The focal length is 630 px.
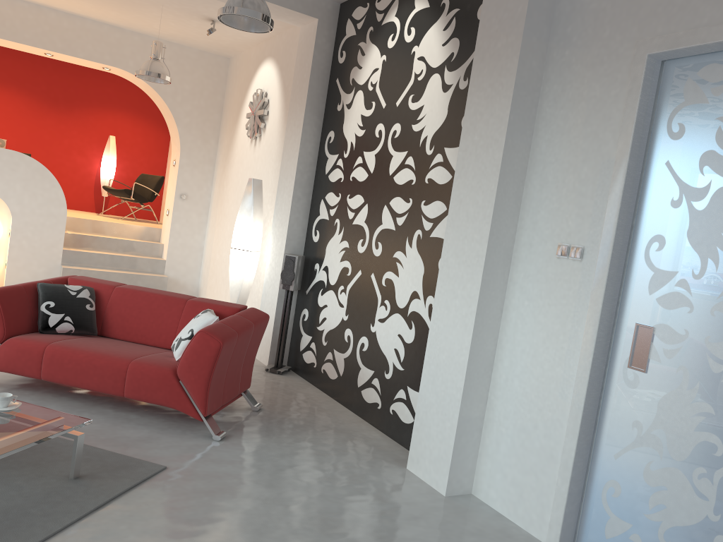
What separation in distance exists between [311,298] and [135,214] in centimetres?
664

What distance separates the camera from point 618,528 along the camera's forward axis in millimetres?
2970

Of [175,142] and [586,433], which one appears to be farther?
[175,142]

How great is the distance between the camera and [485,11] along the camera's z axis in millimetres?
3728

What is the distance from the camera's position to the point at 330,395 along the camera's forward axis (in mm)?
5304

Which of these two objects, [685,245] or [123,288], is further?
[123,288]

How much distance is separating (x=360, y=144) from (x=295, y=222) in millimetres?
1097

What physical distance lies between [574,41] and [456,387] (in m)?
2.02

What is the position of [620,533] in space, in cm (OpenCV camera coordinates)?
(122, 124, 295)

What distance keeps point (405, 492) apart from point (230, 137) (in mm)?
5983

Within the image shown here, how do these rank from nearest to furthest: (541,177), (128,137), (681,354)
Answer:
(681,354)
(541,177)
(128,137)

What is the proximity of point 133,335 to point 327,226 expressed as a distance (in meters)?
1.93

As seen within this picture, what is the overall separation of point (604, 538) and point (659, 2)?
8.42 ft

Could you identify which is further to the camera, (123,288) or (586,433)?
(123,288)

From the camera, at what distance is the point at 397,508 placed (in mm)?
3365

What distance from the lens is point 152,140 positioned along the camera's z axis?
11199 millimetres

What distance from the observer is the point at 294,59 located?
672 centimetres

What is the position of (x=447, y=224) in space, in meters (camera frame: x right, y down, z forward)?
(0.53, -0.29, 3.84)

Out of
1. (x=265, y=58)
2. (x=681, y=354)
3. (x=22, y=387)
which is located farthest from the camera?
(x=265, y=58)

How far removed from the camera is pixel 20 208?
7698mm

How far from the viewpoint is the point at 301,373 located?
582 cm

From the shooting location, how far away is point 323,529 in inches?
118

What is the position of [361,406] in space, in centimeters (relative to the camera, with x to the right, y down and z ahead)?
(0, 106, 487)
